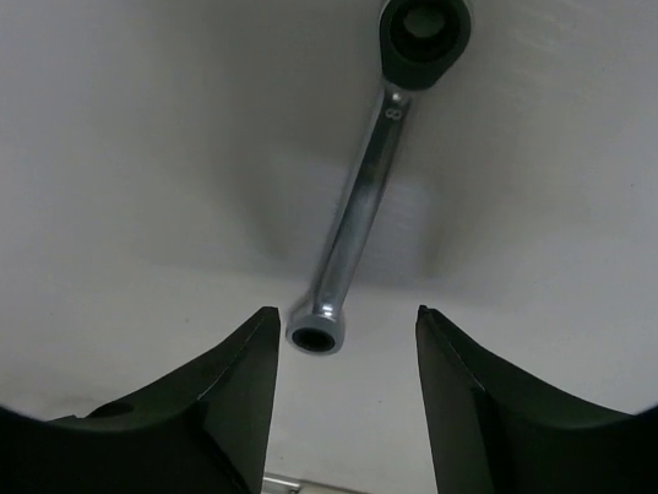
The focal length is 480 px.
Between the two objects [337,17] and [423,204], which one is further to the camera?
[423,204]

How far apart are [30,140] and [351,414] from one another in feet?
0.59

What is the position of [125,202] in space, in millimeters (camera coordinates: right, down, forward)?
(-62, -13, 150)

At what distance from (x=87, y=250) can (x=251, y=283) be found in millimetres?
58

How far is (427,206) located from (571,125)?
0.04 metres

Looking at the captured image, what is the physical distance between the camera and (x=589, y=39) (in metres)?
0.09

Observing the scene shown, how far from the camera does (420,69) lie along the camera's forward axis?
98 mm

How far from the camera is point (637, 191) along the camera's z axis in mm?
118

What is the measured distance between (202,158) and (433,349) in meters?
0.08

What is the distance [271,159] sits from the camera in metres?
0.13

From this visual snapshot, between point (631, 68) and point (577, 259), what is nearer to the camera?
point (631, 68)

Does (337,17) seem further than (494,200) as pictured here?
No

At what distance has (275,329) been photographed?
0.450ft

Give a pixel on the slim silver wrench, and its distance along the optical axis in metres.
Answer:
[368,183], 0.125 metres

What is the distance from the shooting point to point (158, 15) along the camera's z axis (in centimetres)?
10.5

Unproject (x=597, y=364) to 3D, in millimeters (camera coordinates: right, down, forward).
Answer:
(102, 45, 177)

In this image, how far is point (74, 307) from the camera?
19.9 cm

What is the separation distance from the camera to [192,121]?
0.407ft
